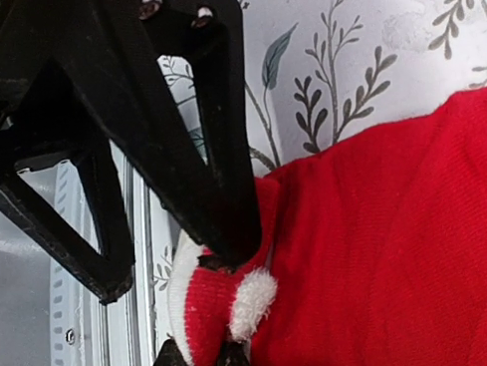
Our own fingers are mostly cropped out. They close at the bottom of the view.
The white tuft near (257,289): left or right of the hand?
Right
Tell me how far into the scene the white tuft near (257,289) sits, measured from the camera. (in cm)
8.1 cm
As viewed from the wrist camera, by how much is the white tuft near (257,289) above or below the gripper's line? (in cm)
Up 2.7 cm
